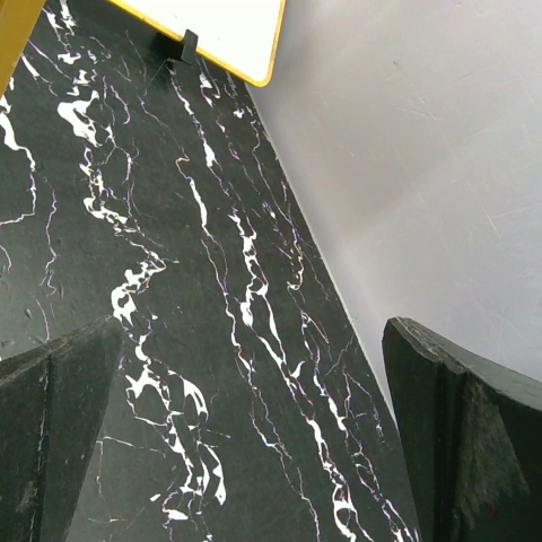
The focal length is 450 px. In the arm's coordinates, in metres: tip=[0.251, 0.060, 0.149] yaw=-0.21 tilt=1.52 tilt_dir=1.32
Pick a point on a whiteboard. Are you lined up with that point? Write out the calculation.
Whiteboard: pixel (236, 31)
Where the gripper would land, going straight down: (84, 424)
Error right in the image ≈ 0.045 m
Error up in the image ≈ 0.414 m
Image right, in the arm's axes = (cos(yaw), sin(yaw)) = (cos(-0.21), sin(-0.21)) = (0.978, -0.208)
Image up, in the arm's axes = (-sin(yaw), cos(yaw)) = (0.208, 0.978)
Move = error right × image right + error up × image up = 0.045 × (0.978, -0.208) + 0.414 × (0.208, 0.978) = (0.130, 0.396) m
New position = tip + move = (0.251, 0.060) + (0.130, 0.396) = (0.381, 0.456) m
Length of the move = √(0.130² + 0.396²) = 0.417 m
Lined up (within 0.02 m)? 0.417 ≥ 0.02, so no
